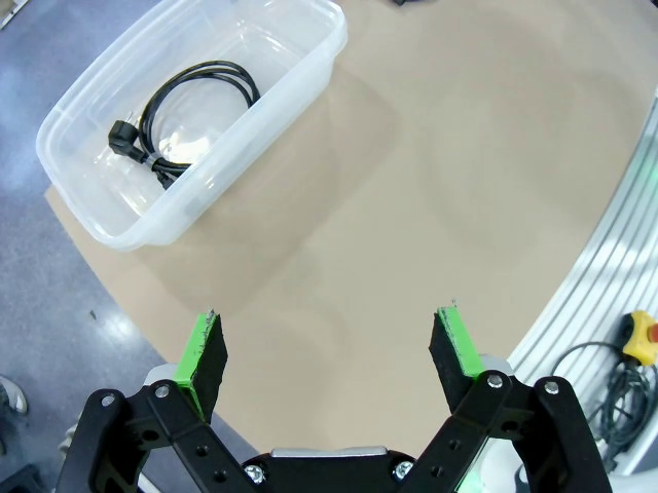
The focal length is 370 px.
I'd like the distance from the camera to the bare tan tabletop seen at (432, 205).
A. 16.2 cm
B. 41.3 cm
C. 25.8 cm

B

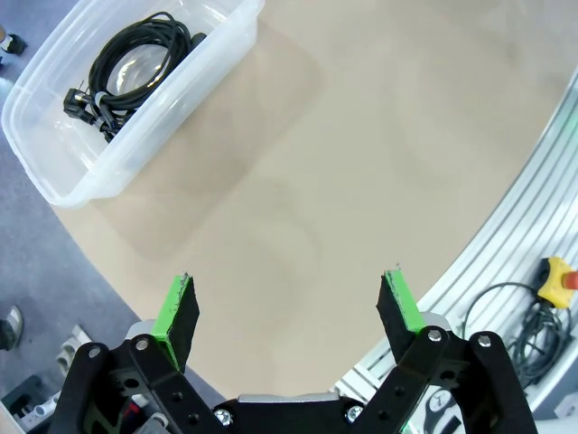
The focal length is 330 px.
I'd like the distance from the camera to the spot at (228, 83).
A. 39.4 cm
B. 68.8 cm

A

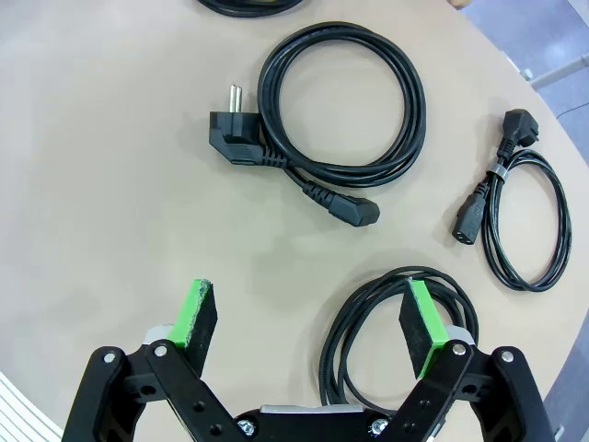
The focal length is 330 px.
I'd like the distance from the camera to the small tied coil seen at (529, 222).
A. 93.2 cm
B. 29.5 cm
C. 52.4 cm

B

